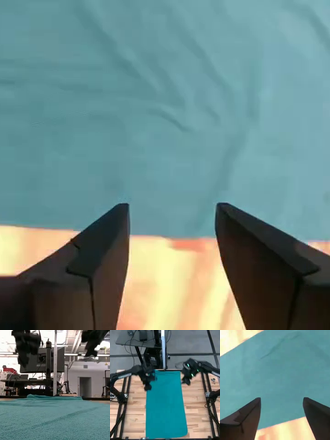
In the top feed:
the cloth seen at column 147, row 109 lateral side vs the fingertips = left
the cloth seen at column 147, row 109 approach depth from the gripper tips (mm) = 192
